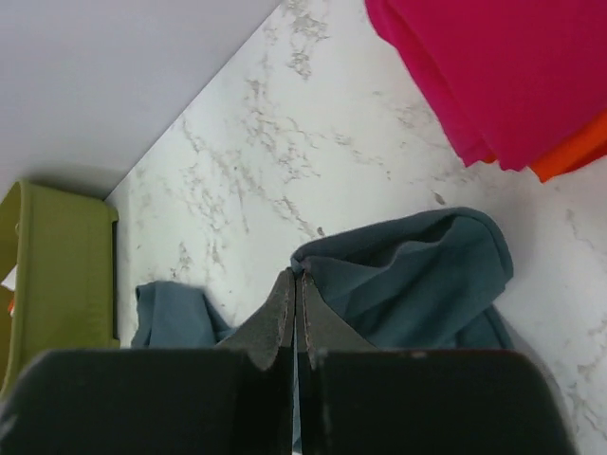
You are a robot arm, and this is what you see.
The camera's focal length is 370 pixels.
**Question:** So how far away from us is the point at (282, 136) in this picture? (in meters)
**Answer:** 0.453 m.

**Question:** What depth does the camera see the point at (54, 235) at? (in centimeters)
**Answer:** 64.1 cm.

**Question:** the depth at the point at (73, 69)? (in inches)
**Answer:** 20.1 in.

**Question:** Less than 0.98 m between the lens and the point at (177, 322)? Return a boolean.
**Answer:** True

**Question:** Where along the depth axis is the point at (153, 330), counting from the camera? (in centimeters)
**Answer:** 55.9 cm.

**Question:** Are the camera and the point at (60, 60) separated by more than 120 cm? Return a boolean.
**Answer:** False

